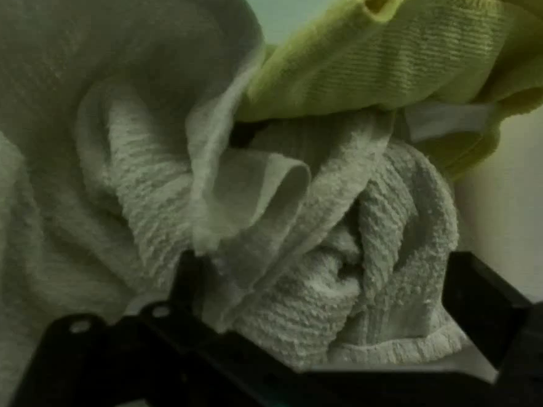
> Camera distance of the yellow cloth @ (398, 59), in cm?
about 15.4 centimeters
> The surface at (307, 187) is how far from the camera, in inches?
about 5.9 inches
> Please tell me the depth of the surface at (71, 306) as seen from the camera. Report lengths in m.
about 0.172 meters
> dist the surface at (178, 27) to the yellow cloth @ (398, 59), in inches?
about 3.3 inches
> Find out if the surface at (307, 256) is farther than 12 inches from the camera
no
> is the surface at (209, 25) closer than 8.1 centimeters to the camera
no
